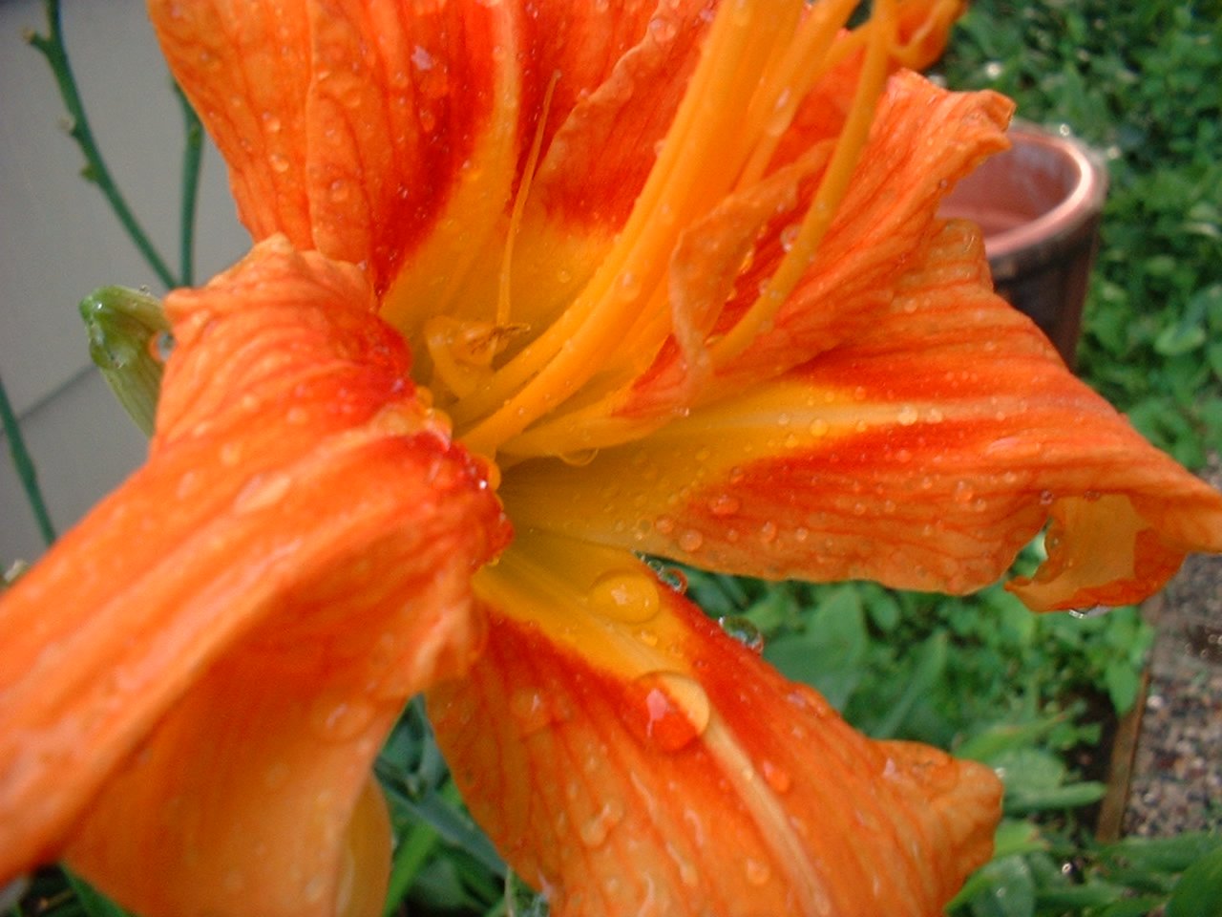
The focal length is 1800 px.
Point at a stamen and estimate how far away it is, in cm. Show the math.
Pixel: (523, 203)
Edge pixels: (496, 323), (553, 74)
Size in pixels = sqrt((553 - 496)^2 + (323 - 74)^2) = 255 px
Real size: about 2.9 cm
Distance = focal length * real size / size in pixels = 1800 * 2.9 / 255 = 20.5 cm
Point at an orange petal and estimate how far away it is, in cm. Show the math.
Pixel: (825, 288)
Edge pixels: (524, 454), (1000, 98)
Size in pixels = sqrt((1000 - 524)^2 + (454 - 98)^2) = 594 px
Real size: about 6.4 cm
Distance = focal length * real size / size in pixels = 1800 * 6.4 / 594 = 19.4 cm
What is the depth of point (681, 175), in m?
0.180
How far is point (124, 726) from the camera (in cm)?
14.9
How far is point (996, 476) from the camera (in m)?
0.190
